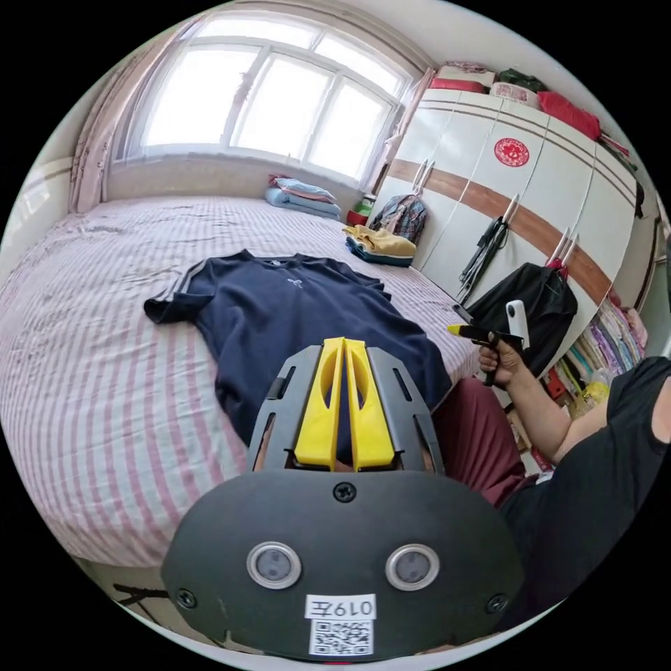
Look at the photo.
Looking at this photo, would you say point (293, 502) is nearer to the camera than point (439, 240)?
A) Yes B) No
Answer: A)
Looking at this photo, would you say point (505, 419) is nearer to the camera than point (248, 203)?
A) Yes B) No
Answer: A)
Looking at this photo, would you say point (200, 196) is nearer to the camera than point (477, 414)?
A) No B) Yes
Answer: A)
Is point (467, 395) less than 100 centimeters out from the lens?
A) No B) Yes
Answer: B)
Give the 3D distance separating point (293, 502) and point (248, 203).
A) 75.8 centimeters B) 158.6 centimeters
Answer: B)
